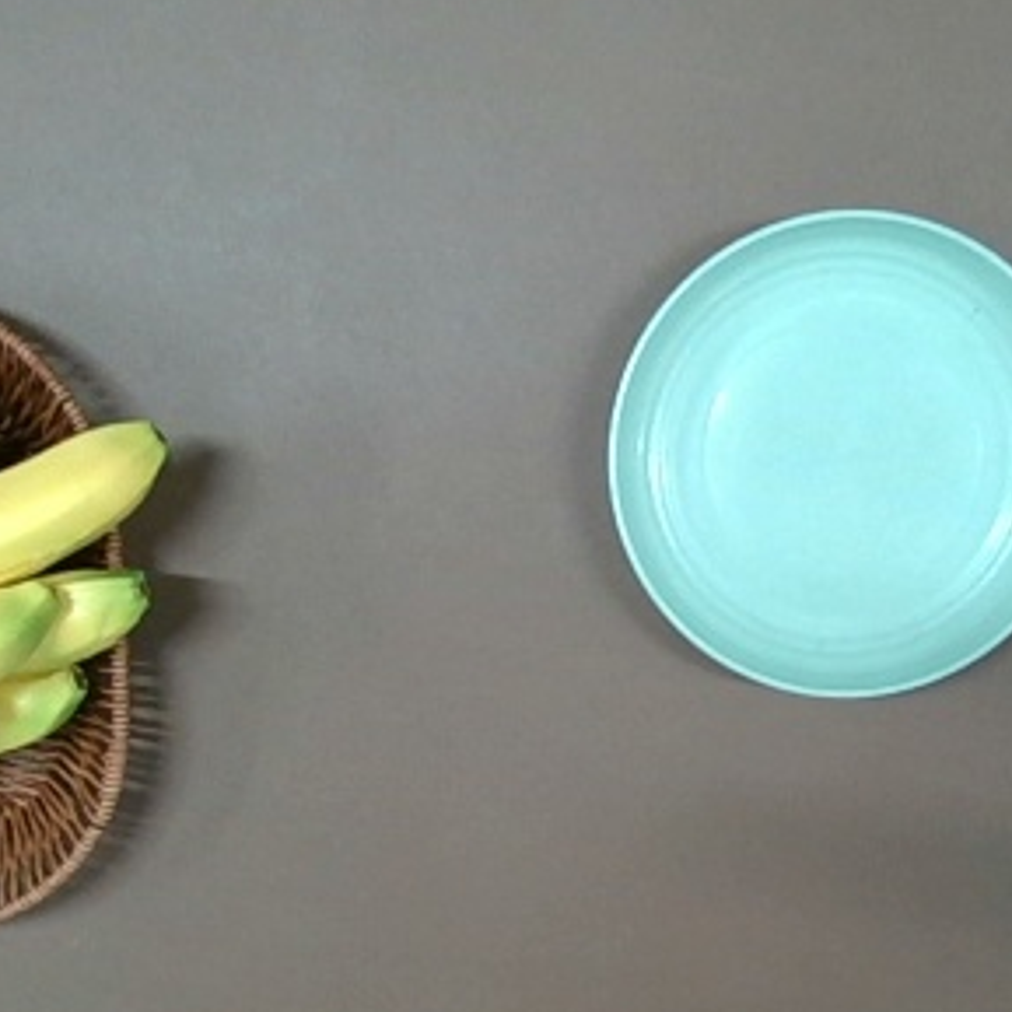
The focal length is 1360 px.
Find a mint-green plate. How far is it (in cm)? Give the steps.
Pixel: (856, 418)
Edges: (850, 211), (850, 695)
Size in the image = 695 - 211 = 484 px
Physical size ≈ 19.8 cm
Distance = focal length * physical size / size in the image = 1360 * 19.8 / 484 = 55.6 cm
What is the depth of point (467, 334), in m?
0.576
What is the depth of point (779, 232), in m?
0.544
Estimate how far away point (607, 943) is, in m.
0.625
